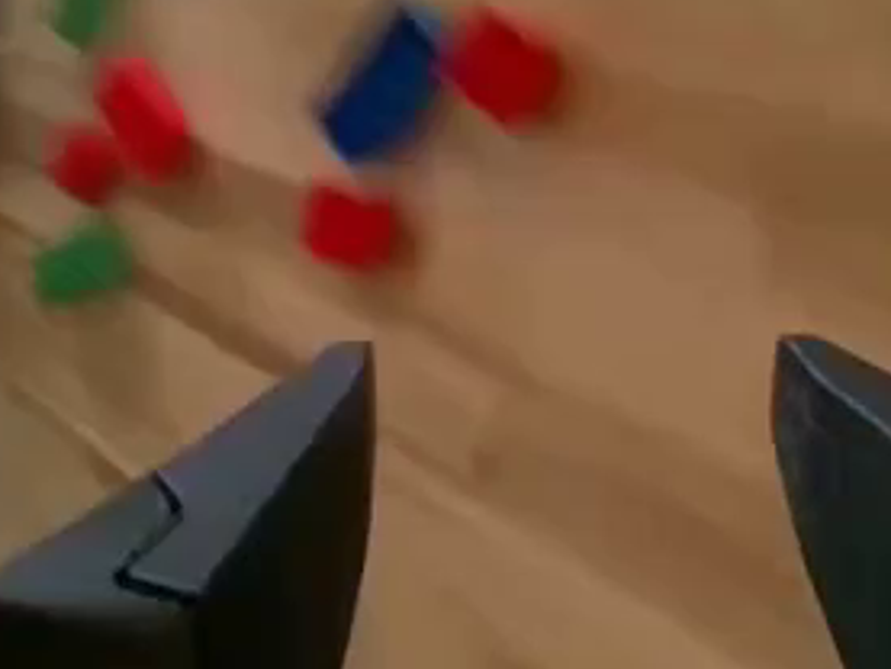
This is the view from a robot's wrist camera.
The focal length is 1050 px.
Which is nearer to the camera, would you say: the green block at (85, 265) or the blue block at (371, 114)?
A: the green block
B: the blue block
B
width of the blue block at (371, 114)?
A: 30 cm
B: 3 cm
C: 7 cm
D: 14 cm
B
camera to the red block at (133, 98) distance pls
A: 31 cm
B: 11 cm
C: 18 cm
D: 52 cm
D
